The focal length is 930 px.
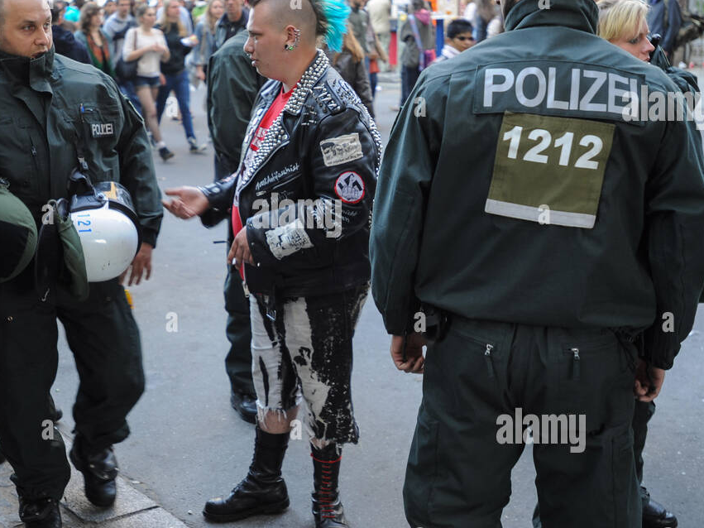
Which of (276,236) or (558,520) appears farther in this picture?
(276,236)

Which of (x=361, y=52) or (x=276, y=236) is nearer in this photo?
(x=276, y=236)

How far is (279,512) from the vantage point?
365 cm

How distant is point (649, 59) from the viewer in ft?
11.1

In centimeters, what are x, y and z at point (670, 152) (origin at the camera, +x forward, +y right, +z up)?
(226, 76, 27)

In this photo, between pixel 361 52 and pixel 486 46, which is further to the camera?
pixel 361 52

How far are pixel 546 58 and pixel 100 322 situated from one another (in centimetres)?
196

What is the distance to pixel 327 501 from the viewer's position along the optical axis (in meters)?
3.44

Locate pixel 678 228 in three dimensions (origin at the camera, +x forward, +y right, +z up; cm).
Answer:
(227, 78, 8)

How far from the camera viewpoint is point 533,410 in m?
2.32

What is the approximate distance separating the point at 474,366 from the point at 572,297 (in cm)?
29

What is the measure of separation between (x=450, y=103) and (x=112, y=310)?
68.3 inches

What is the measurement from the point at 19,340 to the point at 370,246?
146 centimetres

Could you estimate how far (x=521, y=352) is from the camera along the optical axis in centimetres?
229

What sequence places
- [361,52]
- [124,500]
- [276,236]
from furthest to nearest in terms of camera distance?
1. [361,52]
2. [124,500]
3. [276,236]

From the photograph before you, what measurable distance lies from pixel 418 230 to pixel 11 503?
2.19 m

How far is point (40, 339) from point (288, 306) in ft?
2.97

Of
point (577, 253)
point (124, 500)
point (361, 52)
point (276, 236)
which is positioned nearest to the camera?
point (577, 253)

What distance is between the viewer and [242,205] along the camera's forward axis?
3289mm

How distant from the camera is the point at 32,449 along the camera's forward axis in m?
3.27

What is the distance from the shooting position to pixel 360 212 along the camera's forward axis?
307 centimetres

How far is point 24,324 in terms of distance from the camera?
3.23 m

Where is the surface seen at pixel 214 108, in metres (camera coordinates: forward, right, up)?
(4.81, -0.72, 0.81)
